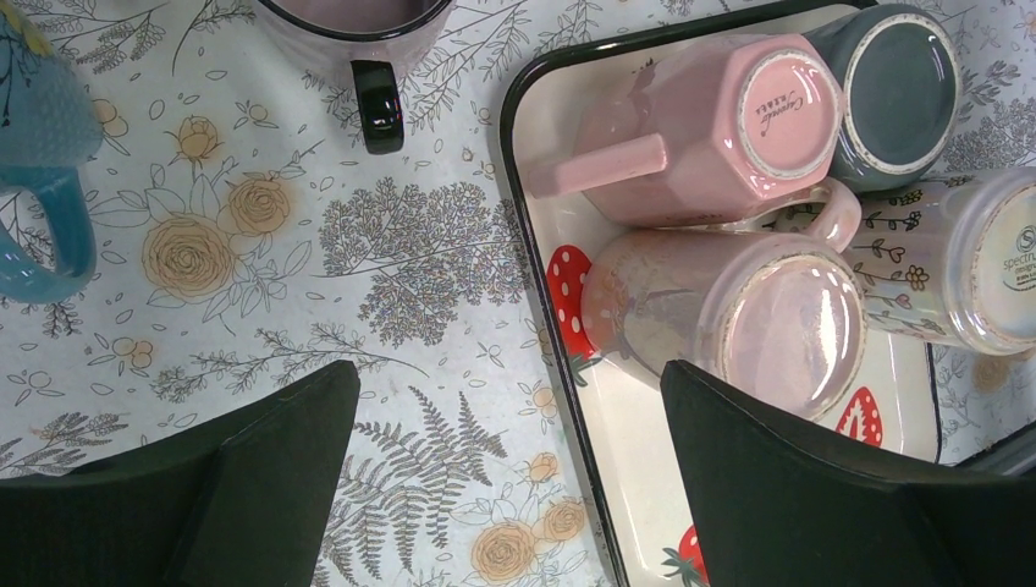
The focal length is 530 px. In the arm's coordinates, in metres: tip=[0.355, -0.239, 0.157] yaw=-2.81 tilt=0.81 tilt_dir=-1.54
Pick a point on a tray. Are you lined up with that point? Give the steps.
Tray: pixel (620, 431)
Where the gripper would land if it went straight down: (439, 306)
Error right in the image ~ 0.109 m
Error up in the image ~ -0.081 m
Image right, in the arm's axes = (cos(yaw), sin(yaw)) = (cos(-2.81), sin(-2.81)) = (-0.946, -0.326)
Image up, in the arm's axes = (-sin(yaw), cos(yaw)) = (0.326, -0.946)
Move = error right * image right + error up * image up = 0.109 * (-0.946, -0.326) + (-0.081) * (0.326, -0.946) = (-0.130, 0.041) m
Goal = tip + move = (0.355, -0.239) + (-0.130, 0.041) = (0.225, -0.198) m
Distance to move = sqrt((-0.130)**2 + 0.041**2) = 0.136 m
Lined up (within 0.02 m)? 0.136 >= 0.02, so no
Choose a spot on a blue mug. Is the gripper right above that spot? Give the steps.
Blue mug: pixel (51, 135)
Where the gripper would land if it went straight down: (439, 306)
Error right in the image ~ -0.142 m
Error up in the image ~ 0.071 m
Image right, in the arm's axes = (cos(yaw), sin(yaw)) = (cos(-2.81), sin(-2.81)) = (-0.946, -0.326)
Image up, in the arm's axes = (-sin(yaw), cos(yaw)) = (0.326, -0.946)
Move = error right * image right + error up * image up = -0.142 * (-0.946, -0.326) + 0.071 * (0.326, -0.946) = (0.157, -0.021) m
Goal = tip + move = (0.355, -0.239) + (0.157, -0.021) = (0.512, -0.260) m
Distance to move = sqrt(0.157**2 + (-0.021)**2) = 0.158 m
Lined up (within 0.02 m)? 0.158 >= 0.02, so no
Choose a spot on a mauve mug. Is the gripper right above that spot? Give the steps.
Mauve mug: pixel (357, 42)
Where the gripper would land if it went straight down: (439, 306)
Error right in the image ~ -0.039 m
Error up in the image ~ 0.102 m
Image right, in the arm's axes = (cos(yaw), sin(yaw)) = (cos(-2.81), sin(-2.81)) = (-0.946, -0.326)
Image up, in the arm's axes = (-sin(yaw), cos(yaw)) = (0.326, -0.946)
Move = error right * image right + error up * image up = -0.039 * (-0.946, -0.326) + 0.102 * (0.326, -0.946) = (0.070, -0.084) m
Goal = tip + move = (0.355, -0.239) + (0.070, -0.084) = (0.425, -0.323) m
Distance to move = sqrt(0.070**2 + (-0.084)**2) = 0.109 m
Lined up (within 0.02 m)? 0.109 >= 0.02, so no
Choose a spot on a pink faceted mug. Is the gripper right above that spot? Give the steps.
Pink faceted mug: pixel (706, 137)
Where the gripper would land if it went straight down: (439, 306)
Error right in the image ~ 0.084 m
Error up in the image ~ 0.073 m
Image right, in the arm's axes = (cos(yaw), sin(yaw)) = (cos(-2.81), sin(-2.81)) = (-0.946, -0.326)
Image up, in the arm's axes = (-sin(yaw), cos(yaw)) = (0.326, -0.946)
Move = error right * image right + error up * image up = 0.084 * (-0.946, -0.326) + 0.073 * (0.326, -0.946) = (-0.056, -0.096) m
Goal = tip + move = (0.355, -0.239) + (-0.056, -0.096) = (0.299, -0.335) m
Distance to move = sqrt((-0.056)**2 + (-0.096)**2) = 0.111 m
Lined up (within 0.02 m)? 0.111 >= 0.02, so no
